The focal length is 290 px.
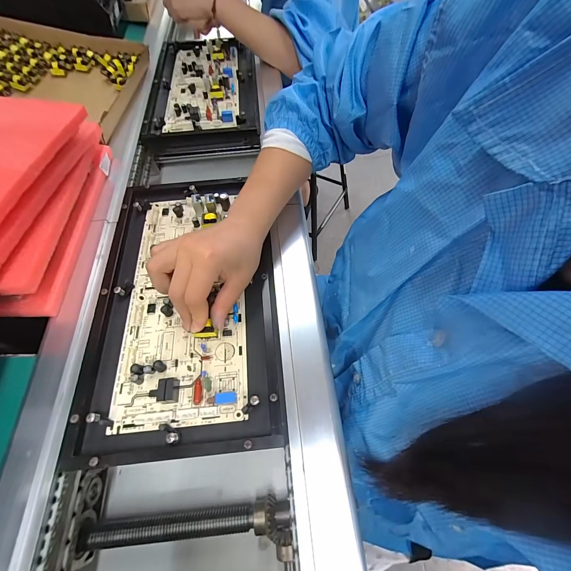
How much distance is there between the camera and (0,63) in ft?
1.57

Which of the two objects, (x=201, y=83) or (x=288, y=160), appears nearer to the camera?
(x=288, y=160)

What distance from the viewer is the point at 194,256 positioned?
0.831ft

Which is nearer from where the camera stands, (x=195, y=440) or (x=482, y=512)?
(x=482, y=512)

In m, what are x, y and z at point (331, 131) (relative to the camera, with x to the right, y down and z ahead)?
(0.052, -0.174, 0.325)

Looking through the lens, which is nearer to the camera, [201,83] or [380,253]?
[380,253]

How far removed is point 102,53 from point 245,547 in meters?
0.81

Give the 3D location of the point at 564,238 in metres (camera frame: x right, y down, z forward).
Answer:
(0.137, -0.023, 0.142)

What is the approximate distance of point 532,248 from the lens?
0.15m

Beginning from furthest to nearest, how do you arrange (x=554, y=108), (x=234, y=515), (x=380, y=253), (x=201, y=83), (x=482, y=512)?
(x=201, y=83)
(x=234, y=515)
(x=380, y=253)
(x=482, y=512)
(x=554, y=108)

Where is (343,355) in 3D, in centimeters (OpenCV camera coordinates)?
(6.5, 7.9, 32.3)

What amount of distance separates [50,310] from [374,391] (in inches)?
13.24

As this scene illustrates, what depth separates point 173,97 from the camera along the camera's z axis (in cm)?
52.0

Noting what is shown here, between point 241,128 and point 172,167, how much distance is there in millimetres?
195

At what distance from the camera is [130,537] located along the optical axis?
0.28m

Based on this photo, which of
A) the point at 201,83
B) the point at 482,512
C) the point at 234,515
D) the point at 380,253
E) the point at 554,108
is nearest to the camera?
the point at 554,108

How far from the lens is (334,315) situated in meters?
0.34

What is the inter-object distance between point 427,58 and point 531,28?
67 mm

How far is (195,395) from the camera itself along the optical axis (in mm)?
265

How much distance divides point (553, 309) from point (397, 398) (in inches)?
4.79

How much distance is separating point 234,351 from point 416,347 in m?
0.17

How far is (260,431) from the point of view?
25.9 centimetres

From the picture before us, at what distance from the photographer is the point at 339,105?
0.927 ft
